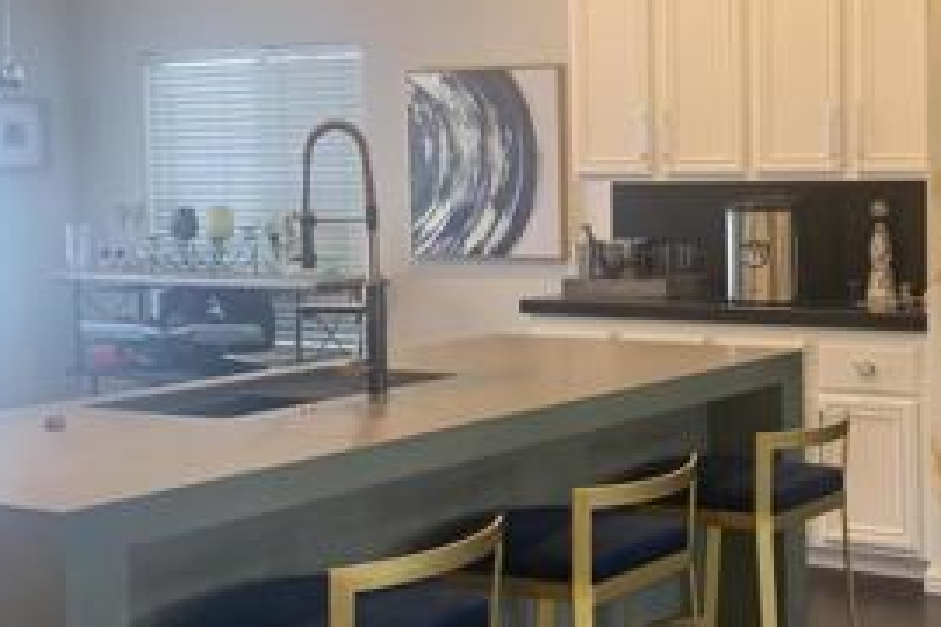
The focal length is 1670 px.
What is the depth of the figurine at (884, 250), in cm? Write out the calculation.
Endpoints: (881, 197), (881, 316)
True size ≈ 40.1 cm
Apparent size = 316 - 197 = 119 px
Distance = focal length · true size / apparent size = 1670 · 40.1 / 119 = 562.7 cm
